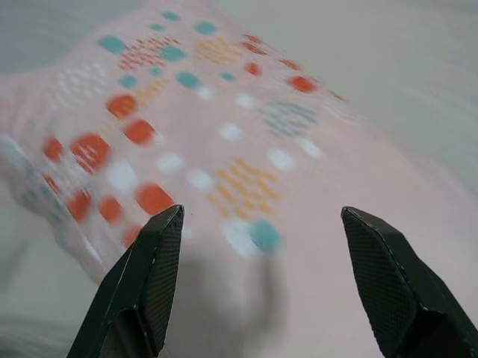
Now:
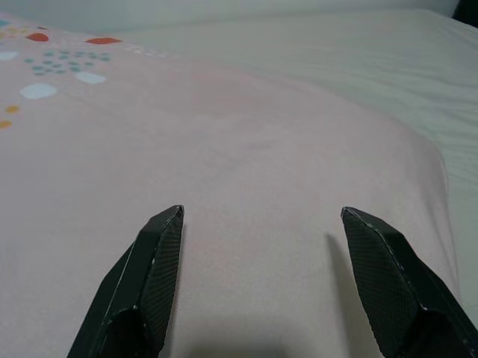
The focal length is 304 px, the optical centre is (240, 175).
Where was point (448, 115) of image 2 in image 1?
out of view
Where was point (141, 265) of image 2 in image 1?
on the gripper
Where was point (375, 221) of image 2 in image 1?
on the gripper
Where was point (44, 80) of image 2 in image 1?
[281, 149]
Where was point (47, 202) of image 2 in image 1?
[315, 289]
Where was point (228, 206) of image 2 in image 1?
hidden
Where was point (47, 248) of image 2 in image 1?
[322, 326]
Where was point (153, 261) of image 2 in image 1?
on the gripper
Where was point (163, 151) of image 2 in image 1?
hidden
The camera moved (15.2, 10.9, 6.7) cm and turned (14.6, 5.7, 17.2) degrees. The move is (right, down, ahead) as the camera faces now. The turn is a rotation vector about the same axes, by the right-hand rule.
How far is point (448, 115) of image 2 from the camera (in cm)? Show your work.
Match in image 1: out of view, so can't triangulate
Depth ≈ 51.9 cm
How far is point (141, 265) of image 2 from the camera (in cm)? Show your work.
Match in image 1: it moves with the camera, so can't triangulate
Depth ≈ 7.4 cm
